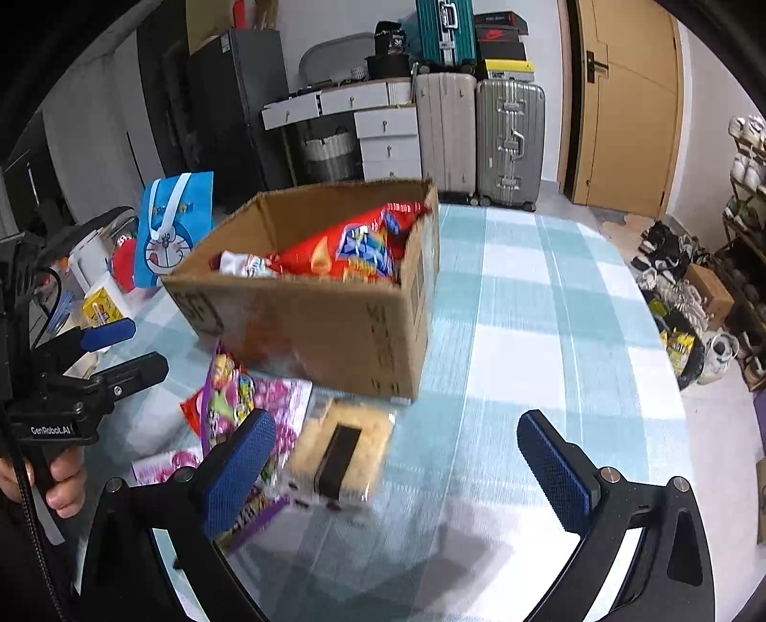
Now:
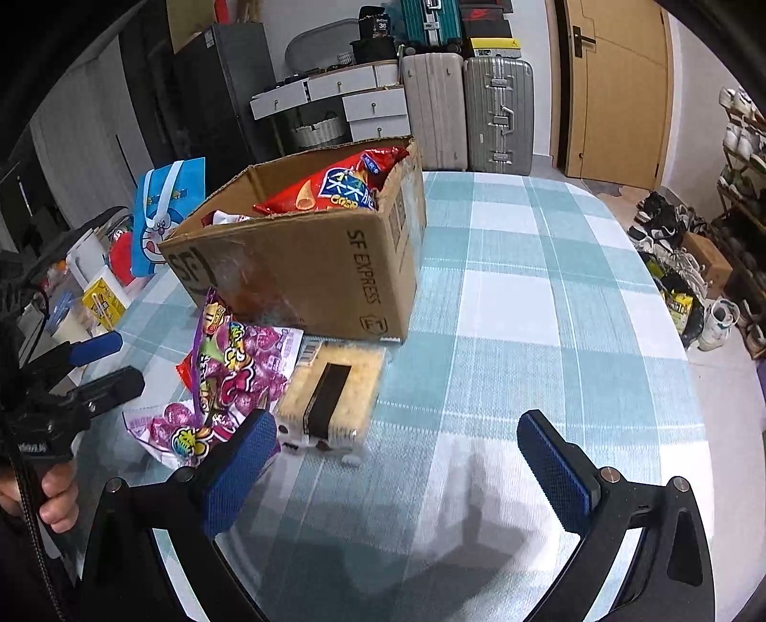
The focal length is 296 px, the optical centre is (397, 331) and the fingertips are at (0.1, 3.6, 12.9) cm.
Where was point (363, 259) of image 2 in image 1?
[381, 331]
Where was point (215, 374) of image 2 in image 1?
[225, 433]
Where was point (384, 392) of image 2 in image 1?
[393, 454]
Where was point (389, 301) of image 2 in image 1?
[403, 369]
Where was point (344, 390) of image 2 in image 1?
[355, 453]
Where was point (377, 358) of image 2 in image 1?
[388, 420]
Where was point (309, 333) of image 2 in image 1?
[318, 385]
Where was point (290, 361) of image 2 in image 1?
[299, 413]
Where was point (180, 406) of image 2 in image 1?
[187, 454]
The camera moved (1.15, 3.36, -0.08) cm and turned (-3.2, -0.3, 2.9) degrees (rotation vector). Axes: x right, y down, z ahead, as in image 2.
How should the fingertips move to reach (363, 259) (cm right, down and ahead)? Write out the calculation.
Match in image 1: (381, 331)
Lens distortion: small
Without the rotation = (381, 331) rotated by (3.2, 0.3, -2.9) degrees = (382, 315)
Parallax in y = 315 − 259 = 56 px
Pixels from centre = 315 − 331 = -16 px
Depth = (focal length × move down − pixels from centre × move ahead) ÷ parallax = (296 × 3.36 − (-16) × (-0.08)) ÷ 56 = (994.56 − 1.28) ÷ 56 = 993.28 ÷ 56 = 17.7 cm
Right of the camera ≈ -2.1 cm
Down from the camera ≈ -4.5 cm
Offset = (right, down, depth) − fingertips = (-2.1, -4.5, 17.7) − (0.1, 3.6, 12.9) = (-2.2, -8.1, 4.8) cm
Between the fingers? no
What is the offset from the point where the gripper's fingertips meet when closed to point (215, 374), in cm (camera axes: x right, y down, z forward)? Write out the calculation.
Match in image 1: (225, 433)
Lens distortion: too large to triangulate
Estimated depth ≈ 16.4 cm
Right of the camera ≈ -11.8 cm
Down from the camera ≈ 2.8 cm
Offset = (right, down, depth) − fingertips = (-11.8, 2.8, 16.4) − (0.1, 3.6, 12.9) = (-11.9, -0.8, 3.5) cm
Between the fingers? no
